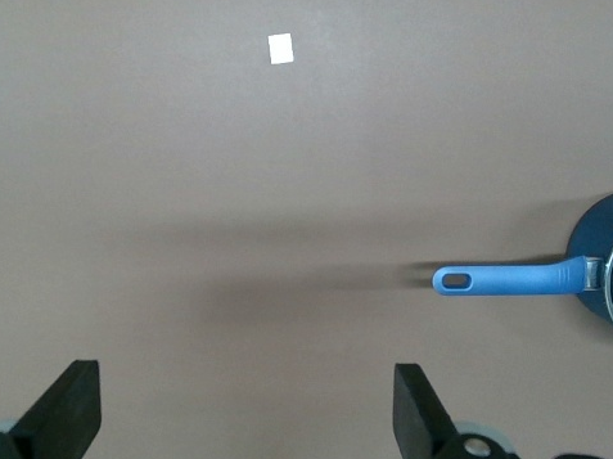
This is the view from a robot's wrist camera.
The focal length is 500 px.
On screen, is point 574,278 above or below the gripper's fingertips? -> Above
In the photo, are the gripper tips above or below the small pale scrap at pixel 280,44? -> Below
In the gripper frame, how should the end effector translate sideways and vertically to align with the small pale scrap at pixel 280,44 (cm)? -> Right 1.0 cm and up 18.1 cm
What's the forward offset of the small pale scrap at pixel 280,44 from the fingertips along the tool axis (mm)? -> 398 mm
